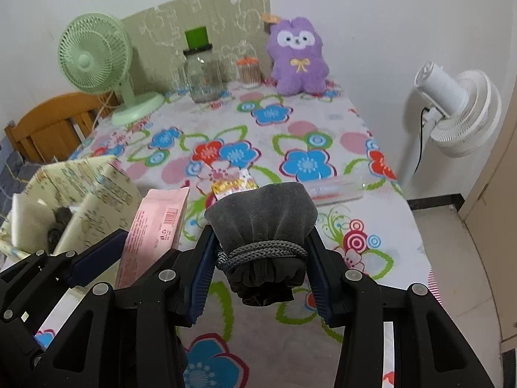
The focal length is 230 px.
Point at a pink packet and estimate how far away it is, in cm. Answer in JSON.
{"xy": [154, 227], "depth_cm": 14.3}
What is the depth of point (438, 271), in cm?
77.2
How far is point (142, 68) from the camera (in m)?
0.61
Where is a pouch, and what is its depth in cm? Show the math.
Pixel: (262, 213)
Edges: (217, 256), (308, 236)
Apparent size = √((308 − 217)² + (256 − 236)²) = 93 px
Physical size ≈ 4.3 cm
Distance = focal length × physical size ÷ apparent size = 230 × 4.3 ÷ 93 = 10.6 cm
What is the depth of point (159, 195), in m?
0.16
